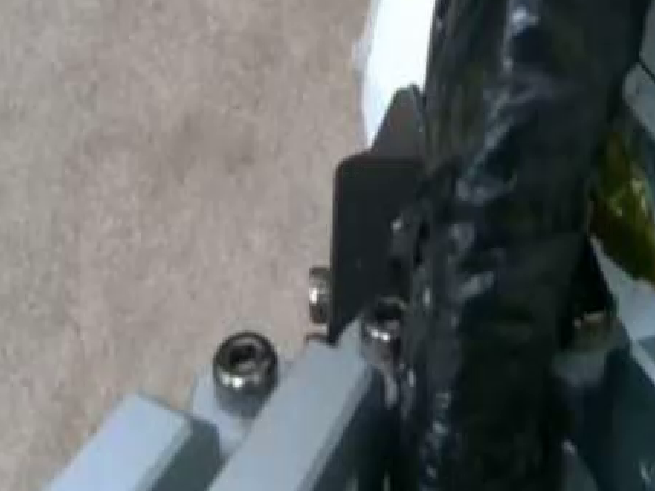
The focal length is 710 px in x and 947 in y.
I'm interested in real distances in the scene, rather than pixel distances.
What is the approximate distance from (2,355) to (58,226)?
2.50 inches

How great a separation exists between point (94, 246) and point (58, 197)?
1.41 inches

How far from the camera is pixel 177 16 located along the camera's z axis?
0.45 m

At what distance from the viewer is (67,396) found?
412 millimetres

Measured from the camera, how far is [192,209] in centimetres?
42.5

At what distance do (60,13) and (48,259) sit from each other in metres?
0.13

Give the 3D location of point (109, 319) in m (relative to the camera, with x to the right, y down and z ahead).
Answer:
(-0.126, 0.031, 0.418)

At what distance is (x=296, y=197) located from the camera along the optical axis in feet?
1.37

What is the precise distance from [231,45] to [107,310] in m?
0.14

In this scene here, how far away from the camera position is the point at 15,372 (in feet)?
1.37

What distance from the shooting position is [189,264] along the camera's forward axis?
0.42 m

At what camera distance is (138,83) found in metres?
0.45

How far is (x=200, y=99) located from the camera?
0.44 m

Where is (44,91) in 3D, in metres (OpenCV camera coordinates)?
(-0.182, -0.075, 0.453)

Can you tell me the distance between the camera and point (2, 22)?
0.47 metres

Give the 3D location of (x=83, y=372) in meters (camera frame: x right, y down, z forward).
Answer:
(-0.139, 0.054, 0.414)
